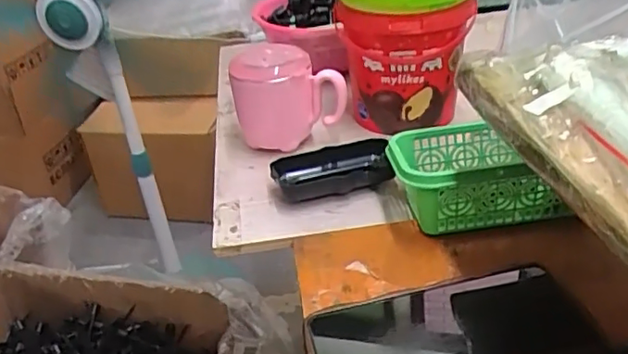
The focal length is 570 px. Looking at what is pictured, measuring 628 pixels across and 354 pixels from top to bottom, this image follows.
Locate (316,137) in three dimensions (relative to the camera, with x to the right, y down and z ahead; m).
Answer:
(0.002, -0.042, 0.603)

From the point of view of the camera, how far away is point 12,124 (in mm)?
1703

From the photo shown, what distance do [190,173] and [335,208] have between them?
1.226 m

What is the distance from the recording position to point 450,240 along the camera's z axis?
0.428 meters

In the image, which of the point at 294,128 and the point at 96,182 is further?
the point at 96,182

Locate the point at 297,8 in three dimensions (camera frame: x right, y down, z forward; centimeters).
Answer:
(-2.1, -21.6, 73.5)

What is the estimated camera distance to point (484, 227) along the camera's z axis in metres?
0.432

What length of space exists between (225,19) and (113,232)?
72.6 centimetres

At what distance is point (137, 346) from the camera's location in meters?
0.815

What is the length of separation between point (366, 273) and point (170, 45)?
94.3cm

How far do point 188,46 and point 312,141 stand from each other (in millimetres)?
662

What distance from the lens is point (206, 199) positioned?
5.510 feet

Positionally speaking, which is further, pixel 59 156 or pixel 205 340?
pixel 59 156

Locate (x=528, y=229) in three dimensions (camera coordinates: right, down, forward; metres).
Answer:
(0.160, 0.039, 0.427)

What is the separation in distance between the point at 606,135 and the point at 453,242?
18.4 centimetres

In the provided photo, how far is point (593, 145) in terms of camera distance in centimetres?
26.1

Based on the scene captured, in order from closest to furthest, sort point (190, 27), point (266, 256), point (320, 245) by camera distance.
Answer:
1. point (320, 245)
2. point (266, 256)
3. point (190, 27)

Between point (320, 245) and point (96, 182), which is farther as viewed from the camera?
point (96, 182)

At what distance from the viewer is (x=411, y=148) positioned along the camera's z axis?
0.479m

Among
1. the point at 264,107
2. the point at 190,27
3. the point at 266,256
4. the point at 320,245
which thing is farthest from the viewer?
the point at 190,27

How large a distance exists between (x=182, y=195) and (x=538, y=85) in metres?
1.480

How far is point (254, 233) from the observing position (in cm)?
46.4

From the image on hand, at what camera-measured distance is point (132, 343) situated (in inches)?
32.13
